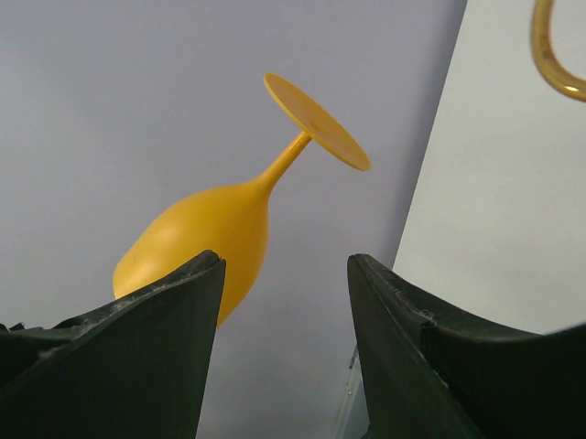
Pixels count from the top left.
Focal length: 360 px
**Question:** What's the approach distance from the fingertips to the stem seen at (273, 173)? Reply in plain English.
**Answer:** The remaining forward travel before the fingers are even with the stem seen at (273, 173) is 76 millimeters.

